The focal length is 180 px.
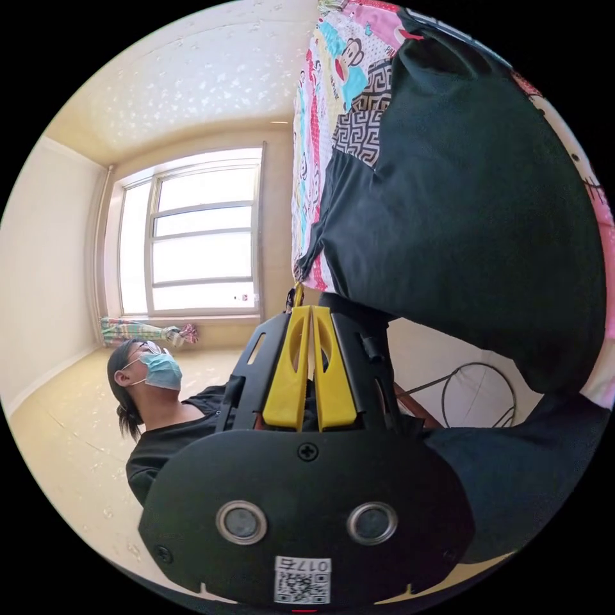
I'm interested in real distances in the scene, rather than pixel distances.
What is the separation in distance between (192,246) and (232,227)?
1.563 ft

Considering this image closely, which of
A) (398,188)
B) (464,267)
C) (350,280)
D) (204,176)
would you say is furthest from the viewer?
(204,176)

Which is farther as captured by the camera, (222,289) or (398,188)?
(222,289)

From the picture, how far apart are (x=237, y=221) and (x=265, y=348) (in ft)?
6.196

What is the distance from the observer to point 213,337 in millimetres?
1634

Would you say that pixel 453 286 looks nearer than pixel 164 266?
Yes

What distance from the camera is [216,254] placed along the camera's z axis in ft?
5.314

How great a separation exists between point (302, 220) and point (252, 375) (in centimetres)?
92.0

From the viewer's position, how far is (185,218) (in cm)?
149.9

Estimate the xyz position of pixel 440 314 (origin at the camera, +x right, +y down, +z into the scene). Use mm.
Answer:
(119, -1, 138)

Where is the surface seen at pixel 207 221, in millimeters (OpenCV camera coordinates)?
(-1029, -964, 1536)

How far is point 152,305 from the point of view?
163.6 centimetres

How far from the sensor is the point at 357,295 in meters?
0.315

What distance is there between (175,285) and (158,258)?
39.9 centimetres

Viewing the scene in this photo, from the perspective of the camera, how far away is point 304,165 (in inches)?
27.42

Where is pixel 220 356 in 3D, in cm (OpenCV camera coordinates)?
(-79.5, 36.5, 150.1)

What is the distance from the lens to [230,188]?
4.912ft

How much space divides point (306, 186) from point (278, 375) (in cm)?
89.2

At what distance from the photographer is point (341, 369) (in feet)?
0.251

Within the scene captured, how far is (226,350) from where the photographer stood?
64.28 inches

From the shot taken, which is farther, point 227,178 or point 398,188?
point 227,178

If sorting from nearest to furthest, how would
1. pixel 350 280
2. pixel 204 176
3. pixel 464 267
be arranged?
1. pixel 464 267
2. pixel 350 280
3. pixel 204 176

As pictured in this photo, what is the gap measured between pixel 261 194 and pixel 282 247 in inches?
22.09
